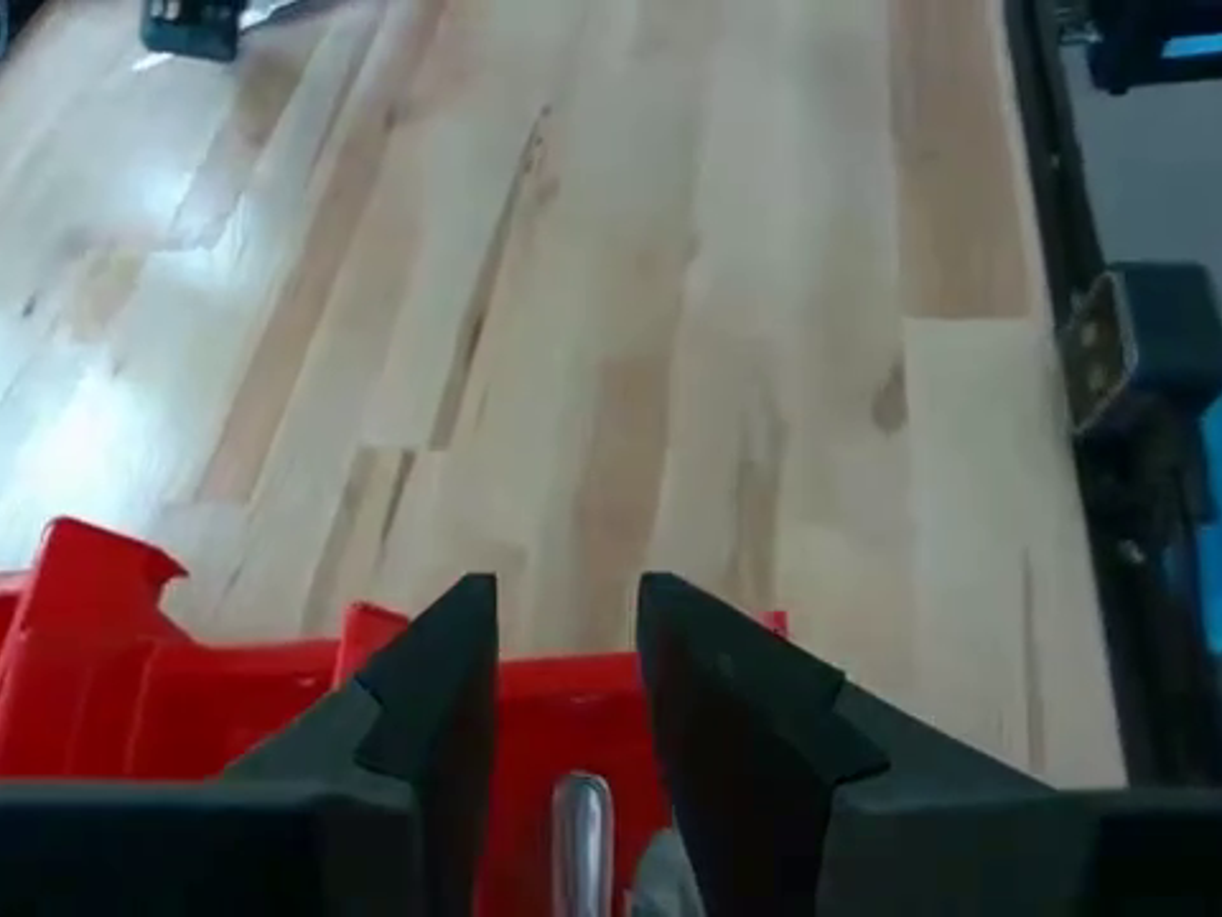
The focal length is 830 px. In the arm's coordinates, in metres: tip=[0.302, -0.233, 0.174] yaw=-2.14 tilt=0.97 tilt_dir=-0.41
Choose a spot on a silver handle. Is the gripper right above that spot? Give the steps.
Silver handle: pixel (579, 821)
Where the gripper would land: (659, 853)
Offset right in the picture ≈ -0.023 m
Offset up in the picture ≈ 0.008 m
Picture right, in the arm's axes = (cos(yaw), sin(yaw)) = (cos(-2.14), sin(-2.14)) = (-0.539, -0.842)
Picture up, in the arm's axes = (-sin(yaw), cos(yaw)) = (0.842, -0.539)
Move = offset right × picture right + offset up × picture up = -0.023 × (-0.539, -0.842) + 0.008 × (0.842, -0.539) = (0.019, 0.015) m
New position = tip + move = (0.302, -0.233) + (0.019, 0.015) = (0.321, -0.218) m
Length of the move = √(0.019² + 0.015²) = 0.024 m
Lined up (within 0.02 m)? 0.024 ≥ 0.02, so no
